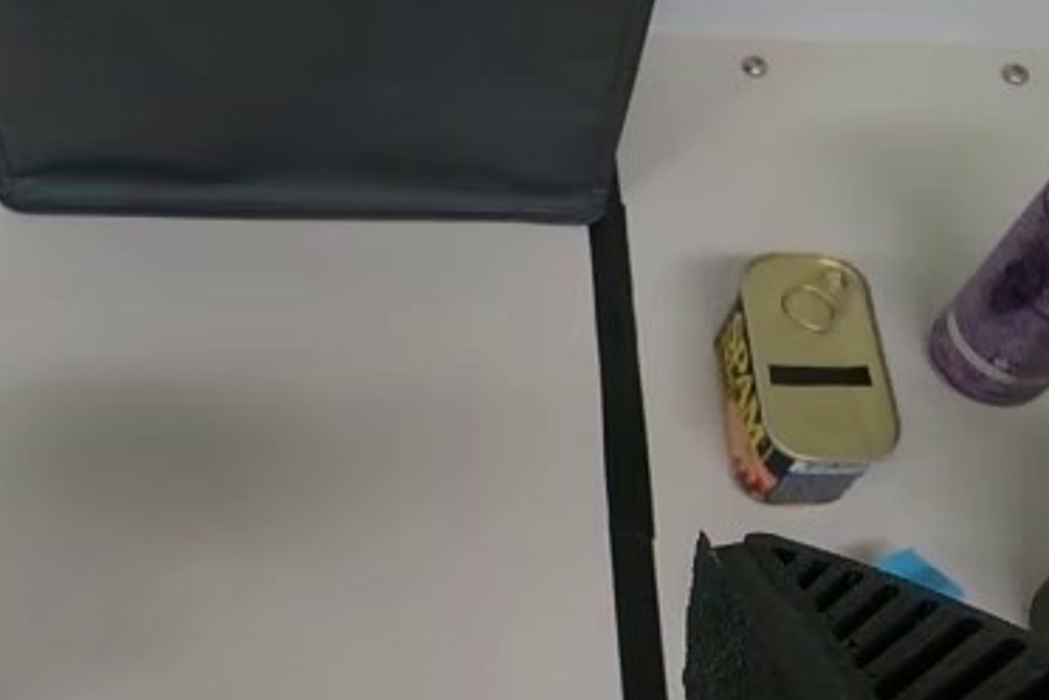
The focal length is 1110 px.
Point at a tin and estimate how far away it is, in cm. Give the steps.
Pixel: (799, 351)
Edge pixels: (792, 255), (821, 501)
Span in the image = √((821 − 792)² + (501 − 255)²) = 248 px
Physical span ≈ 10.9 cm
Distance = focal length × physical span ÷ span in the image = 1110 × 10.9 ÷ 248 = 48.8 cm
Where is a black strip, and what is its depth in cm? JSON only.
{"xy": [618, 337], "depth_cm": 51.8}
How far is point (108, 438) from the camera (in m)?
0.490
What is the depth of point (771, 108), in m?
0.581
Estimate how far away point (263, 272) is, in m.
0.529
